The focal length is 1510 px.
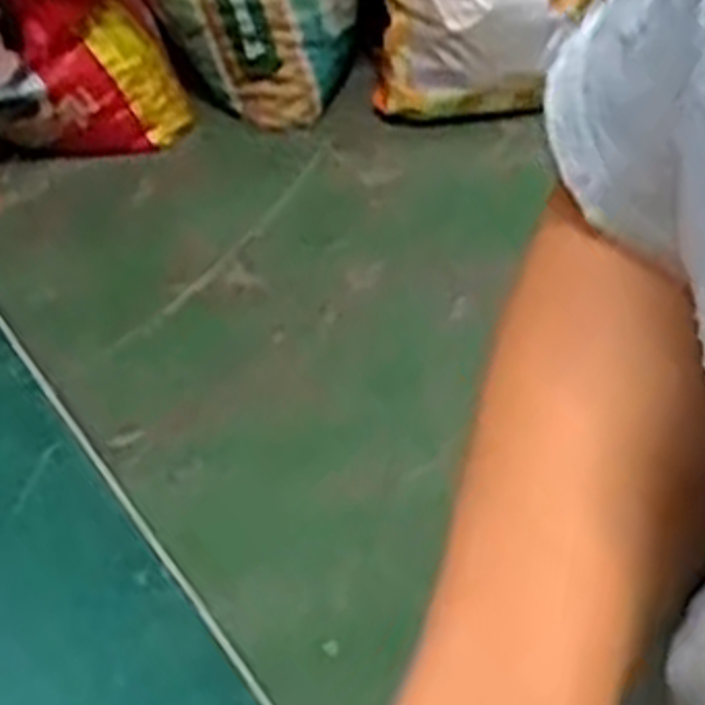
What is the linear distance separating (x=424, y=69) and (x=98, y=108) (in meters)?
0.41

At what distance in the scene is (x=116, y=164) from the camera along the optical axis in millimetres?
1851

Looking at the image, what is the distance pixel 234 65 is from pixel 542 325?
159.6cm

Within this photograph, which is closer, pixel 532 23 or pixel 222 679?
pixel 222 679

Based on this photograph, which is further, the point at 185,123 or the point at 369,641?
the point at 185,123

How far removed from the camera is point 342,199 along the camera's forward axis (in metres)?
1.84

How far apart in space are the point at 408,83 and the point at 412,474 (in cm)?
67.4

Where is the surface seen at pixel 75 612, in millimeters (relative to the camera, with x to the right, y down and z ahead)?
(-73, 69, 411)

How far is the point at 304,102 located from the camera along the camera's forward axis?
195.7cm

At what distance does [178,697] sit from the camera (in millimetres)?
386

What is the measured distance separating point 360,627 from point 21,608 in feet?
3.05

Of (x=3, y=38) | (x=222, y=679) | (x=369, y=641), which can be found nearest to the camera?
(x=222, y=679)

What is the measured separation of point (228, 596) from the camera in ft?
4.29

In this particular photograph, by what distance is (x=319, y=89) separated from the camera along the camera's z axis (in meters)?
1.97

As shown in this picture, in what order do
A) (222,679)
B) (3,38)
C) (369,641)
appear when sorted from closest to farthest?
1. (222,679)
2. (369,641)
3. (3,38)

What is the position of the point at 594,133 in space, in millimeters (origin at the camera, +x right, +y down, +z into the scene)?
(63, -57, 388)

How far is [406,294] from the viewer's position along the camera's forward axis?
1680 millimetres

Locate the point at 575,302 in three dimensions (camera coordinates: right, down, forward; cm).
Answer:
(5.8, -1.3, 38.9)

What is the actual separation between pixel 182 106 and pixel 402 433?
25.69 inches

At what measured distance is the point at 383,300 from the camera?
1688 millimetres

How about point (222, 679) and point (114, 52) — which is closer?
point (222, 679)

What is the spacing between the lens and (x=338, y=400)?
5.104 feet

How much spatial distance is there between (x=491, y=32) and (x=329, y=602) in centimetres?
81.1
